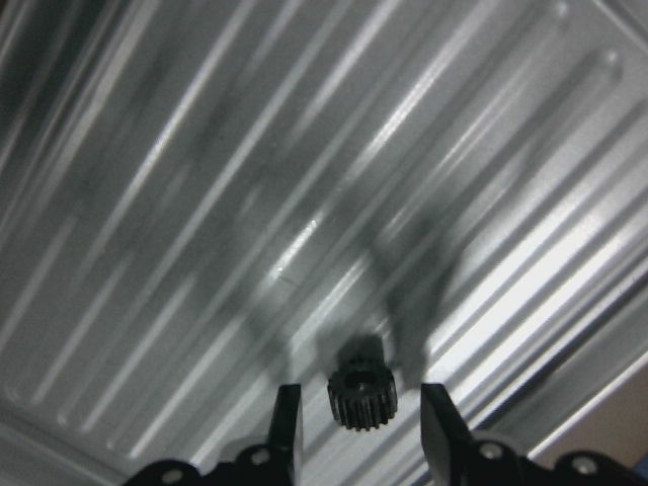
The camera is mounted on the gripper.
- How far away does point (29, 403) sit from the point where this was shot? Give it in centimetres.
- ~17.2 cm
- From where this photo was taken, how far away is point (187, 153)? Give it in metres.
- ~0.139 m
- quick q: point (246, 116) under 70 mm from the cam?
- no
